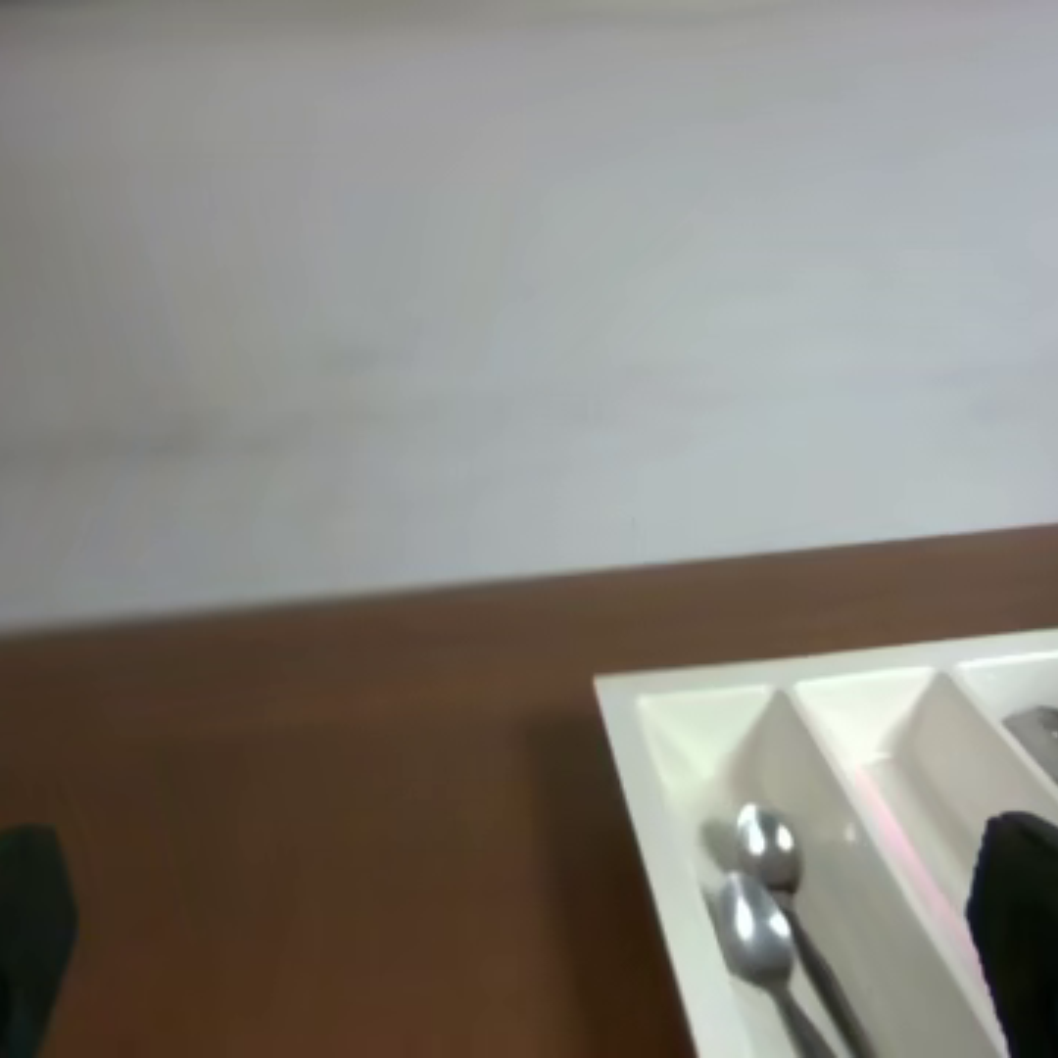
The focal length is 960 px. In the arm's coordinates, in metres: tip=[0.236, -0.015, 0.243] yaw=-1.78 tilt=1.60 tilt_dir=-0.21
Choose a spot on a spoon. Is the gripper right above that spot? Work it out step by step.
Spoon: pixel (750, 924)
Going straight down, the gripper lands: below the image
Offset right in the image ≈ 0.076 m
Offset up in the image ≈ 0.204 m
Image right, in the arm's axes = (cos(yaw), sin(yaw)) = (cos(-1.78), sin(-1.78)) = (-0.208, -0.978)
Image up, in the arm's axes = (-sin(yaw), cos(yaw)) = (0.978, -0.208)
Move = offset right × image right + offset up × image up = 0.076 × (-0.208, -0.978) + 0.204 × (0.978, -0.208) = (0.184, -0.117) m
Goal = tip + move = (0.236, -0.015) + (0.184, -0.117) = (0.420, -0.132) m
Distance to move = √(0.184² + (-0.117)²) = 0.218 m
Lined up (within 0.02 m)? 0.218 ≥ 0.02, so no
